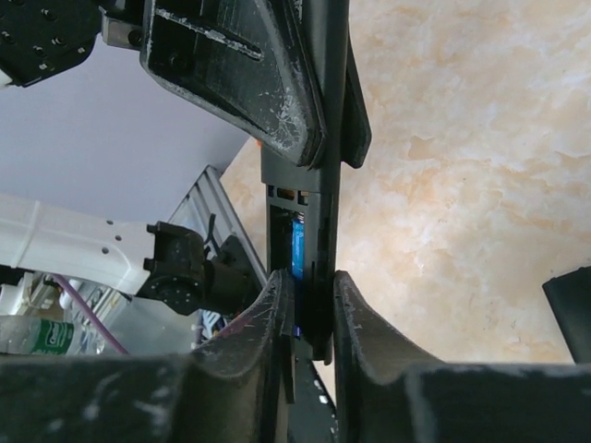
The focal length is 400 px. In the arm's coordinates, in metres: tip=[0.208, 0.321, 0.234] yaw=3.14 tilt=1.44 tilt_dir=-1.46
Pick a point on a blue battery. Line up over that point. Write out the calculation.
Blue battery: pixel (297, 237)
Spot straight below the gripper: (512, 365)
Offset right in the picture ≈ 0.009 m (measured parallel to the ground, though from here the point appears left of the landing spot)
Offset up in the picture ≈ 0.007 m
Picture right, in the arm's axes = (cos(yaw), sin(yaw)) = (cos(3.14), sin(3.14)) = (-1.000, 0.002)
Picture up, in the arm's axes = (-sin(yaw), cos(yaw)) = (-0.002, -1.000)
Move = offset right × picture right + offset up × picture up = 0.009 × (-1.000, 0.002) + 0.007 × (-0.002, -1.000) = (-0.009, -0.007) m
Goal = tip + move = (0.208, 0.321) + (-0.009, -0.007) = (0.199, 0.314) m
Length of the move = √((-0.009)² + (-0.007)²) = 0.011 m
Lined up before moving (within 0.02 m)? 0.011 < 0.02, so yes
